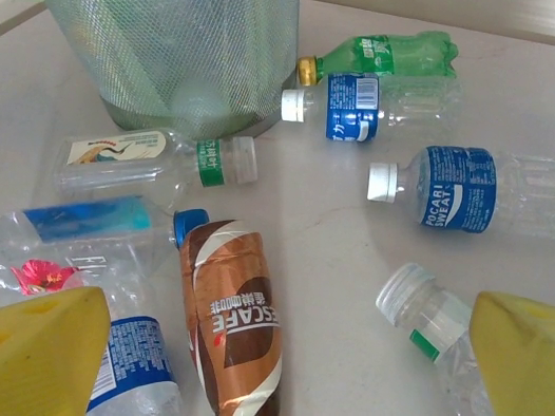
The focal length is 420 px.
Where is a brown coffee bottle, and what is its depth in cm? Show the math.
Location: (232, 310)
Opposite edges: (186, 325), (277, 315)
Size in the image = sqrt((277 - 186)^2 + (325 - 315)^2) = 92 px
True size ≈ 5.4 cm
Depth = focal length * true size / size in the image = 420 * 5.4 / 92 = 24.7 cm
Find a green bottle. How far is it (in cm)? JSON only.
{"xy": [393, 55], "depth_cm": 40.6}
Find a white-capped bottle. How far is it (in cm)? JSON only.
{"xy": [424, 310], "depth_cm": 24.8}
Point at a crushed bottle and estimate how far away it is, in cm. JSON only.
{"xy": [76, 226], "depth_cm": 30.1}
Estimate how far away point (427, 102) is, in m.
0.363
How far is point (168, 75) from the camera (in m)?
0.334
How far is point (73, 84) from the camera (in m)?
0.503
